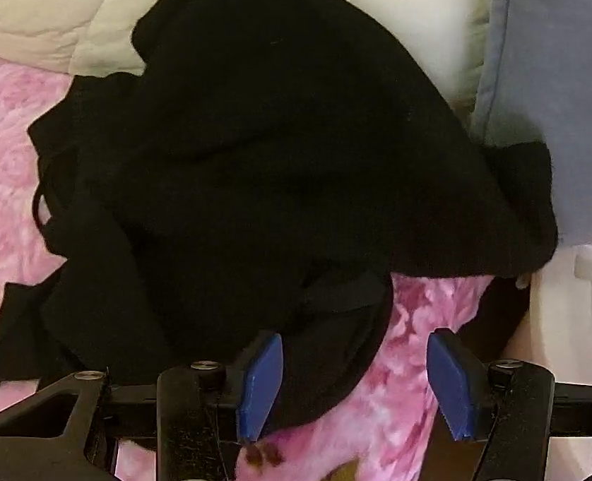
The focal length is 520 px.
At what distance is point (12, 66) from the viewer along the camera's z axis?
66.1 cm

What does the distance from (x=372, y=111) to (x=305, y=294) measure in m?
0.142

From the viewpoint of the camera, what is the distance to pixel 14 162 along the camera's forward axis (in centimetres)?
58.0

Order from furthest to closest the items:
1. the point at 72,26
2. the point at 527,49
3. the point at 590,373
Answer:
the point at 72,26
the point at 590,373
the point at 527,49

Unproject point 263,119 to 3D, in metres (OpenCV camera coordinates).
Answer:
(-0.027, -0.095, 0.409)

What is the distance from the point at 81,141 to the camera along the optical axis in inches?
19.64

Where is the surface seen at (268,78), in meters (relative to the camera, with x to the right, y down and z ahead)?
(-0.023, -0.124, 0.394)

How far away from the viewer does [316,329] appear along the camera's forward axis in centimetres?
38.8

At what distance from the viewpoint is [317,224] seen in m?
0.394

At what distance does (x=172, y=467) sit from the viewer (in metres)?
0.066

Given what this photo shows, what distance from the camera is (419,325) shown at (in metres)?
0.425

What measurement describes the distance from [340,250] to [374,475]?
177 millimetres

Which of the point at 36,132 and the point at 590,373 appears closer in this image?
the point at 590,373

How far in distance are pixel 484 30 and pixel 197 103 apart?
236 millimetres

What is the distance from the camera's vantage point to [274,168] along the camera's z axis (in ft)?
1.359

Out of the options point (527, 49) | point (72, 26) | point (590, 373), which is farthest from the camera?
point (72, 26)

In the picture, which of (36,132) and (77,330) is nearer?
(77,330)

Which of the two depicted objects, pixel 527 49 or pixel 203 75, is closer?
pixel 527 49

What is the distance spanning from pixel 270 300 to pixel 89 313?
0.142 metres

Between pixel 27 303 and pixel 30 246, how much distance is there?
0.076 metres

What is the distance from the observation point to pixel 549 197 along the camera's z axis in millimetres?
325

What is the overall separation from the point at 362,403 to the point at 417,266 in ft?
0.381

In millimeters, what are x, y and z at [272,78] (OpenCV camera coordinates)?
(-19, -124, 393)
